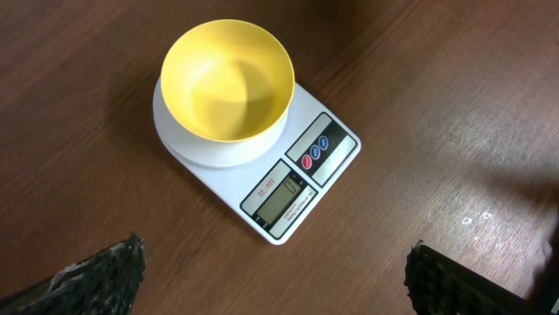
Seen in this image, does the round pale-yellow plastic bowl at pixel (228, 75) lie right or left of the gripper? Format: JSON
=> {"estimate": "left"}
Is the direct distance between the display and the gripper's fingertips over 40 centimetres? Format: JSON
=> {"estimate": false}
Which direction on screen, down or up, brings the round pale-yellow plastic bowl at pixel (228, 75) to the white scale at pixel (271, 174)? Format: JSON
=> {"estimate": "down"}
